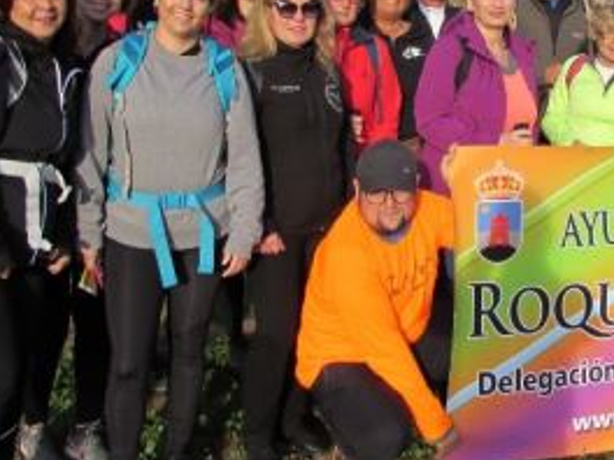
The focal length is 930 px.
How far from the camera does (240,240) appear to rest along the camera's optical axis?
3397 millimetres

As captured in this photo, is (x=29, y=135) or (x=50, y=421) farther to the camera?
(x=50, y=421)

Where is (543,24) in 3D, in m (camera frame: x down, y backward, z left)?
(-1.07, -4.68, -1.22)

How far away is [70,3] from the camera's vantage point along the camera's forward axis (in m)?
3.19

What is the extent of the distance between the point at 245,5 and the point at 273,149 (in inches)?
39.9

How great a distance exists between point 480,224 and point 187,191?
3.73ft

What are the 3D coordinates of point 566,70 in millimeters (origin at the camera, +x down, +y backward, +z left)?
(-721, -4089, -1174)

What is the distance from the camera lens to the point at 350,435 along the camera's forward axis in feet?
11.4

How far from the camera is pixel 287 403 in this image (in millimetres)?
3991

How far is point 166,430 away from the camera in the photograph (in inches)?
141

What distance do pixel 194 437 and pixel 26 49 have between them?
1.82 meters

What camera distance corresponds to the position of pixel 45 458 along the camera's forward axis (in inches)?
152

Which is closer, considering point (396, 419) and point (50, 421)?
point (396, 419)

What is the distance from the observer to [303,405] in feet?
13.2

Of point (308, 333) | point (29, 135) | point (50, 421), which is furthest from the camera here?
point (50, 421)

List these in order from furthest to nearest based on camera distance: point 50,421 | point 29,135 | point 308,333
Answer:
point 50,421
point 308,333
point 29,135

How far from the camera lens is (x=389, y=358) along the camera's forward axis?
11.3ft

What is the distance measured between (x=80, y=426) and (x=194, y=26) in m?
1.68

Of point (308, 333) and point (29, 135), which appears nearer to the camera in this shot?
point (29, 135)

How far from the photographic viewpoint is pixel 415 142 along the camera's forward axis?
4.31 metres

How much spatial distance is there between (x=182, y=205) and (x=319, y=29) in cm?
87

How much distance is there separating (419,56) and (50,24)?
6.20 ft

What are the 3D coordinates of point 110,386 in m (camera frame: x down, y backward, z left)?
(0.54, -3.42, 0.67)
